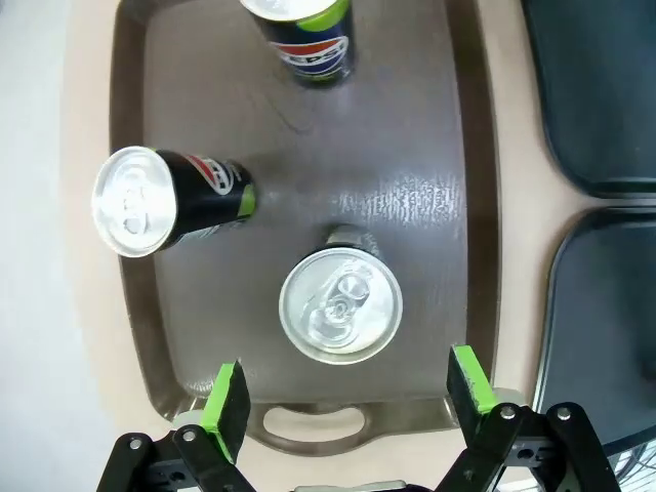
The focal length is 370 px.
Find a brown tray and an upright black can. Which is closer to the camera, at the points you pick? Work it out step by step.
Brown tray: at (431, 165), depth: about 25.3 cm
Upright black can: at (340, 303), depth: about 15.2 cm
Comparison: 15.2 < 25.3
Closer to the camera: upright black can
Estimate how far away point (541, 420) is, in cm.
9.1
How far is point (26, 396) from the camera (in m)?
0.35
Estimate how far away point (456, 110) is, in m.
0.24
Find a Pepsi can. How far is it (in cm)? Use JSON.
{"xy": [309, 35], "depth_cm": 15.1}
